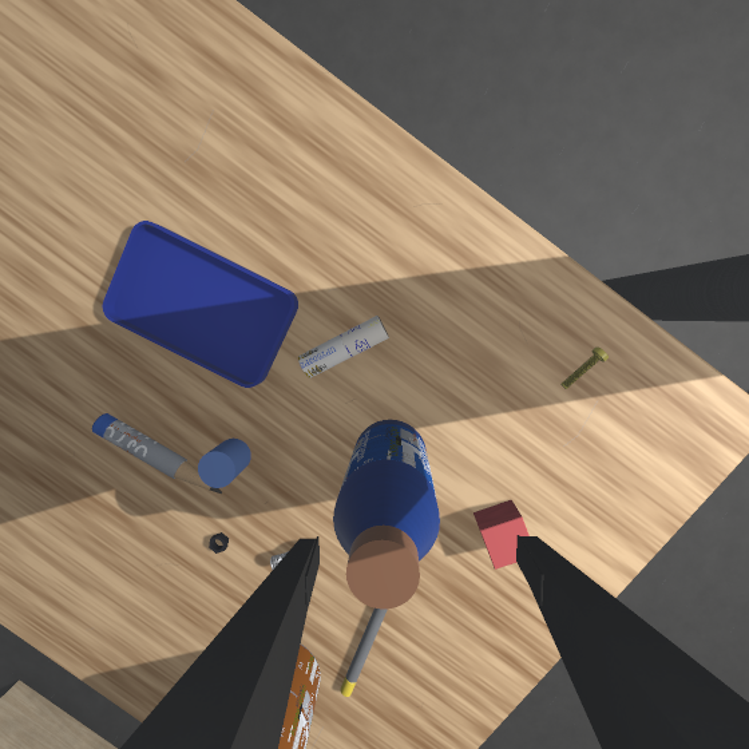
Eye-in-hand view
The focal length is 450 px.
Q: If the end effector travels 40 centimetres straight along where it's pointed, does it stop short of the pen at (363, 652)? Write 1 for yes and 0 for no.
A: 0
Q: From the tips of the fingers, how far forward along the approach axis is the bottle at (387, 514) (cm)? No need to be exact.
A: 5 centimetres.
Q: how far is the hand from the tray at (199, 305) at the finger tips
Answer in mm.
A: 256 millimetres.
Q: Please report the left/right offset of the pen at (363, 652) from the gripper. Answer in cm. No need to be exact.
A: Left 3 centimetres.
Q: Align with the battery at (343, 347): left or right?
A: Left.
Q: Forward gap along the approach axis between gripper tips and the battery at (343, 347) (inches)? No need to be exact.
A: 7 inches.
